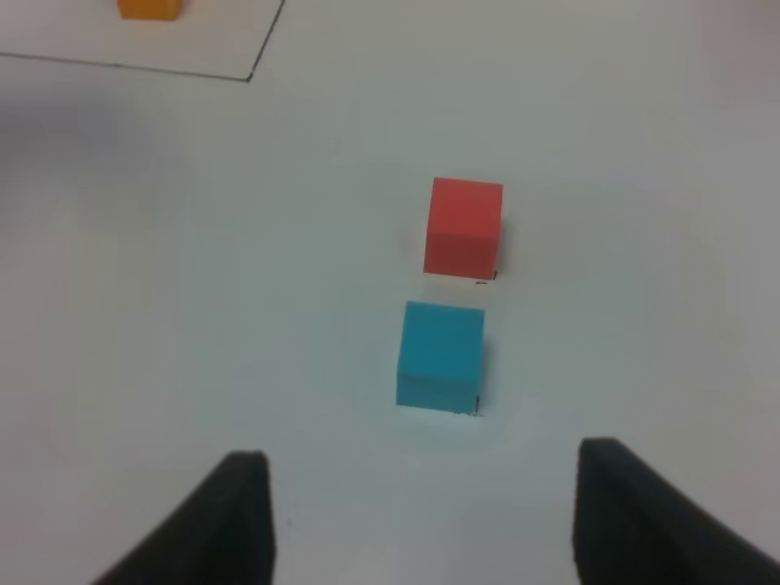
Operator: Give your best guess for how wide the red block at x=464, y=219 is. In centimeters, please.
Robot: roughly 4.0 centimetres
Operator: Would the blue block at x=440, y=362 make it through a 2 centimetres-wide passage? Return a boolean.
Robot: false
